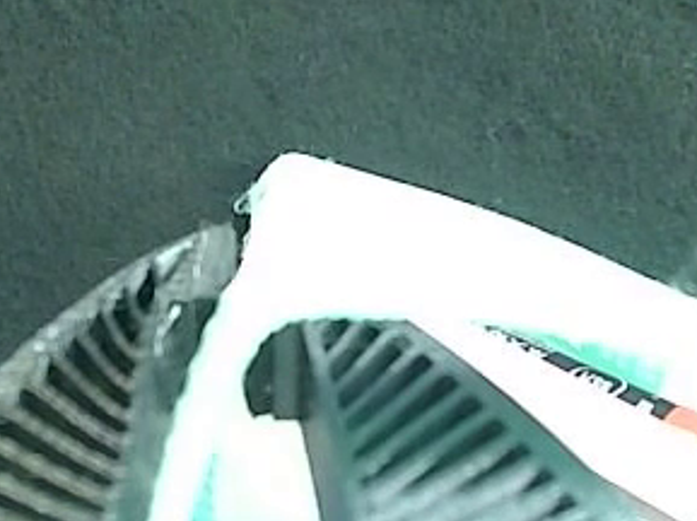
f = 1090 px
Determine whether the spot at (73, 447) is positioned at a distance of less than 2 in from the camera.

no

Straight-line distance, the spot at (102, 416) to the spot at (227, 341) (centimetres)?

2.1 cm

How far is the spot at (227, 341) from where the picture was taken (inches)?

4.8 in

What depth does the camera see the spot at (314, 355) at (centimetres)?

11.5 cm

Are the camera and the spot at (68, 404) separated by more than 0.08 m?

yes

